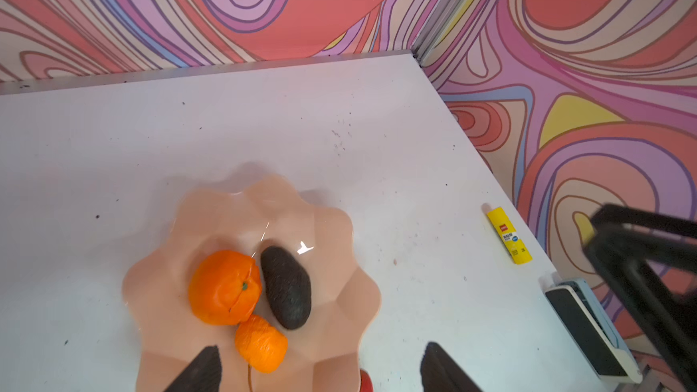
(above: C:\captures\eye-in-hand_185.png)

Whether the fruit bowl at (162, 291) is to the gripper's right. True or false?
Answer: False
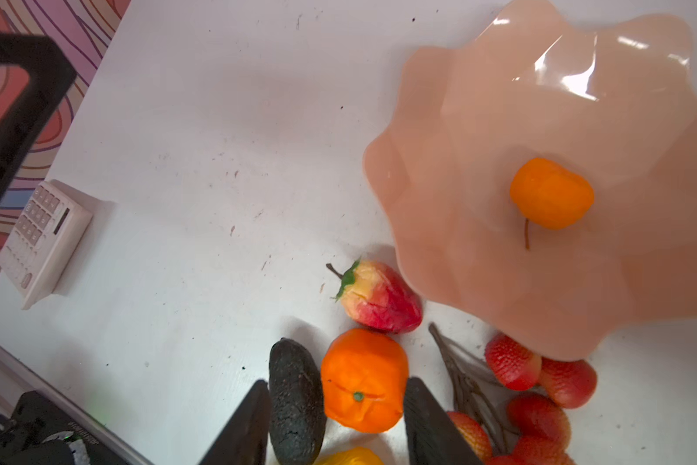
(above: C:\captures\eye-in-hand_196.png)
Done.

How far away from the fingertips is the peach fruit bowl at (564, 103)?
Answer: Approximately 300 mm
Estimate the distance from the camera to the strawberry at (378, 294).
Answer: Approximately 235 mm
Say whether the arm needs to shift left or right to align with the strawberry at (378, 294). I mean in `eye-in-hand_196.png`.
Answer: Right
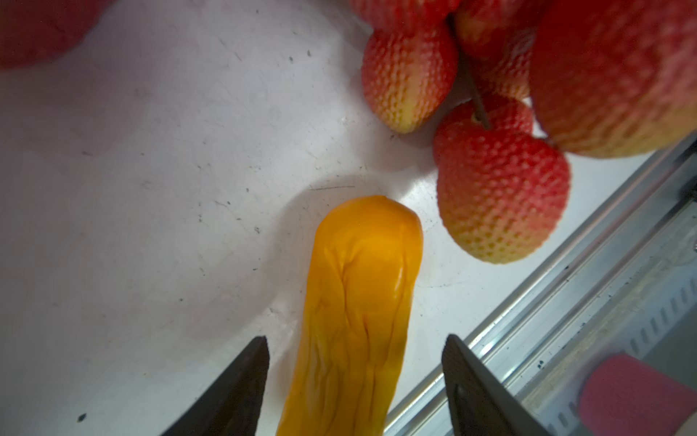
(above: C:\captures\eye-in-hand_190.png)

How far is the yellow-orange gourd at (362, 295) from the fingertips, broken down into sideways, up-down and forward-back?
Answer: 5 mm right; 29 mm up; 0 mm forward
